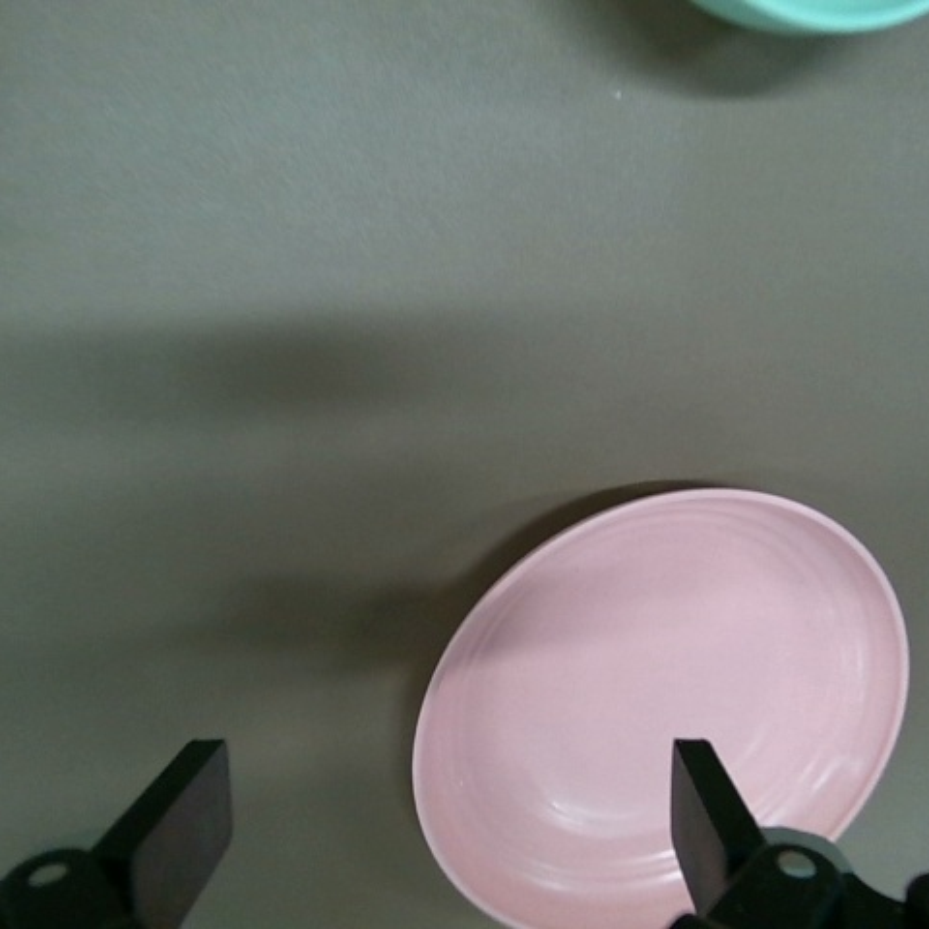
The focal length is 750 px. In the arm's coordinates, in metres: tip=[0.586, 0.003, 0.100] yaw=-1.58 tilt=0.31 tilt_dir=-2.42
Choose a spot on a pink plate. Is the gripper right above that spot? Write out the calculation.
Pink plate: pixel (660, 707)
Going straight down, the gripper lands at: (404, 559)
Error right in the picture ≈ 0.099 m
Error up in the picture ≈ -0.076 m
Picture right, in the arm's axes = (cos(yaw), sin(yaw)) = (cos(-1.58), sin(-1.58)) = (-0.009, -1.000)
Picture up, in the arm's axes = (-sin(yaw), cos(yaw)) = (1.000, -0.009)
Move = error right × picture right + error up × picture up = 0.099 × (-0.009, -1.000) + (-0.076) × (1.000, -0.009) = (-0.077, -0.098) m
Goal = tip + move = (0.586, 0.003) + (-0.077, -0.098) = (0.509, -0.095) m
Length of the move = √((-0.077)² + (-0.098)²) = 0.125 m
Lined up (within 0.02 m)? 0.125 ≥ 0.02, so no
